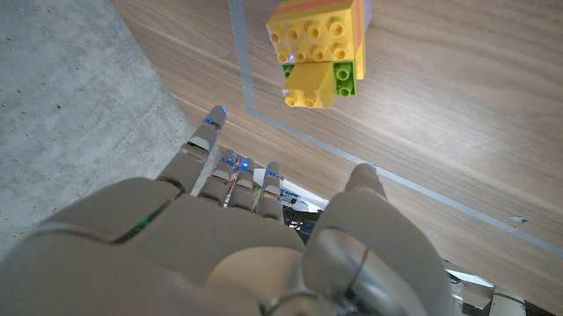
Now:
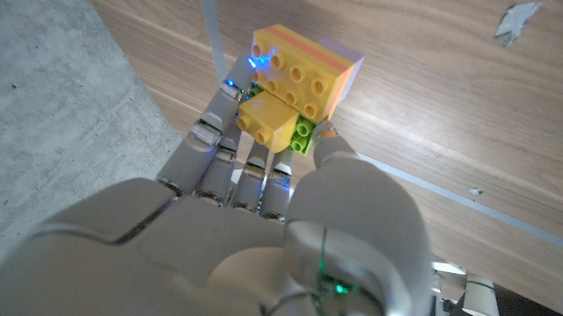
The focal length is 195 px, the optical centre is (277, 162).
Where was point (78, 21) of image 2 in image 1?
[112, 39]
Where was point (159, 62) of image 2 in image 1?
[186, 75]
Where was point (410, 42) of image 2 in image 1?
[461, 77]
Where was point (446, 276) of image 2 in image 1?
[470, 284]
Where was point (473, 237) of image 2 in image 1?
[508, 258]
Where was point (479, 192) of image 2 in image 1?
[523, 221]
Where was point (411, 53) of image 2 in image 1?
[460, 87]
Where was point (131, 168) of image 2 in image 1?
[158, 170]
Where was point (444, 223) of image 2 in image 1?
[476, 242]
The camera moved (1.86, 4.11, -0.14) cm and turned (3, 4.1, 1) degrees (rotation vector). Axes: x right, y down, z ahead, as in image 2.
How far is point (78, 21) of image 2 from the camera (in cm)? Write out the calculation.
Match in image 1: (112, 39)
Lens distortion: small, but non-square pixels can throw off triangulation
Depth ≈ 30.1 cm
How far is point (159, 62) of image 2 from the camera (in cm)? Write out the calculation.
Match in image 1: (186, 75)
Lens distortion: small, but non-square pixels can throw off triangulation
Depth ≈ 35.4 cm
